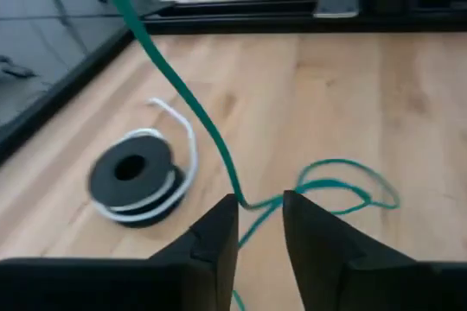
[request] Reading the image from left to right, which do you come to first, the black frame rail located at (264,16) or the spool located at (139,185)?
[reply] the spool
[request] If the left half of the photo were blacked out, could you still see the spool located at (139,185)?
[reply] no
